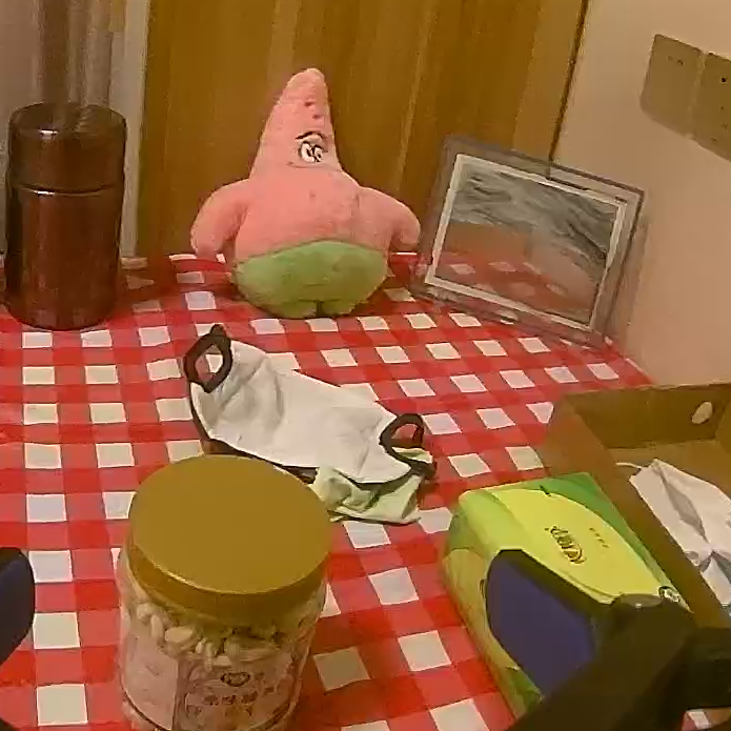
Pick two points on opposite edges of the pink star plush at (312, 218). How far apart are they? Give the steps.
Actual size ≈ 17.9 cm
Opposite edges: (254, 160), (381, 287)
Size in pixels = √((381 - 254)² + (287 - 160)²) = 180 px
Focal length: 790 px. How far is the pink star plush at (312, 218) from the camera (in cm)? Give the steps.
Distance = focal length × actual size / size in pixels = 790 × 17.9 / 180 = 78.6 cm
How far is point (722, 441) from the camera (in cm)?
65.0
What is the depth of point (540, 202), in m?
0.768
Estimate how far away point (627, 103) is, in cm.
77.2
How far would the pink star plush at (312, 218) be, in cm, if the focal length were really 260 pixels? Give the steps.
Distance = focal length × actual size / size in pixels = 260 × 17.9 / 180 = 25.9 cm
